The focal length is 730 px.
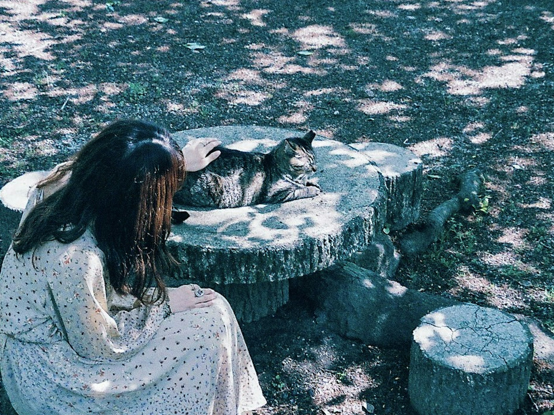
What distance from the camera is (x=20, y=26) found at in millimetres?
8109

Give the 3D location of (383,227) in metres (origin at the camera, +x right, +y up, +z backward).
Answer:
(0.75, -0.15, -5.25)

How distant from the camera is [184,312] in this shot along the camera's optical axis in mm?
3327

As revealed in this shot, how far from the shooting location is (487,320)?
3.93 meters

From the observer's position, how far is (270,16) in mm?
8798

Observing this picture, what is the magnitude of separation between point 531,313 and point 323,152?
65.6 inches

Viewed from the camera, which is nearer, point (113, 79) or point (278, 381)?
point (278, 381)

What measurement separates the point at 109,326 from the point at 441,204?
11.0ft

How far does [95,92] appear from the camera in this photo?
7.15m

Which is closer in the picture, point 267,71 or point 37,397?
point 37,397

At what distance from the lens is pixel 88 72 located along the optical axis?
294 inches

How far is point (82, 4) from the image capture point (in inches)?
345

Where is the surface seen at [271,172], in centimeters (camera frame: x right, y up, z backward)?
(-3, 20, -423)

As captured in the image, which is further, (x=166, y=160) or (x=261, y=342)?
(x=261, y=342)

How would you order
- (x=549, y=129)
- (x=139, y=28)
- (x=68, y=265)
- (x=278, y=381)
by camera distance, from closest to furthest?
1. (x=68, y=265)
2. (x=278, y=381)
3. (x=549, y=129)
4. (x=139, y=28)

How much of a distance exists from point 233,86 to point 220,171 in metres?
3.48

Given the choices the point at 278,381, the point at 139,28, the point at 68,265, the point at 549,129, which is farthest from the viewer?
the point at 139,28

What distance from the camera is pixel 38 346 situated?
313cm

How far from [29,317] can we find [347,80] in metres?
5.16

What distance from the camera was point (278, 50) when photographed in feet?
26.6

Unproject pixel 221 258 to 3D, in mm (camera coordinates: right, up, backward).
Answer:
(-290, -266, -3770)

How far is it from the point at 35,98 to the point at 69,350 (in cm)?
445

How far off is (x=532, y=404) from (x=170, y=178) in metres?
2.31
